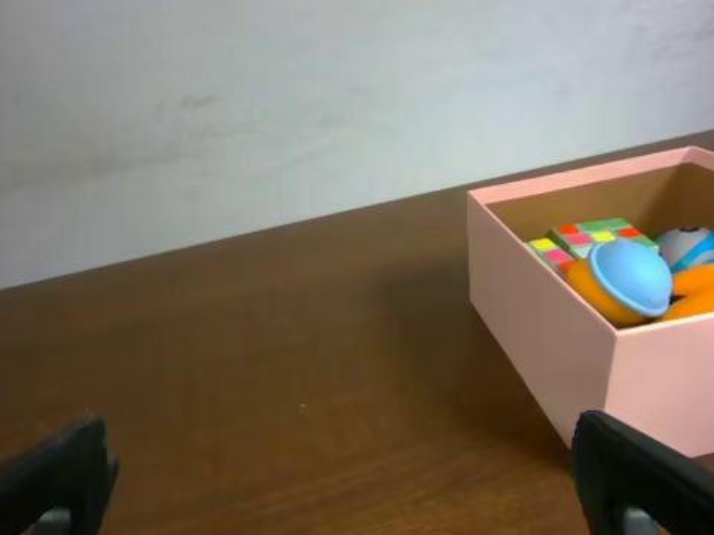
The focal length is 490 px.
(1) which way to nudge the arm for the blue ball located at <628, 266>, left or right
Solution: Right
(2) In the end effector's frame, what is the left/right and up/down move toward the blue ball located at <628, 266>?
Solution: 16.7 cm to the right, 5.2 cm down
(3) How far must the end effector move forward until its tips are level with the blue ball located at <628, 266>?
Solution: 18.5 cm
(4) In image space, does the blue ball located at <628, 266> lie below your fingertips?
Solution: No
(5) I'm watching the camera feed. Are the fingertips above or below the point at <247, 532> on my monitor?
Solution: Above
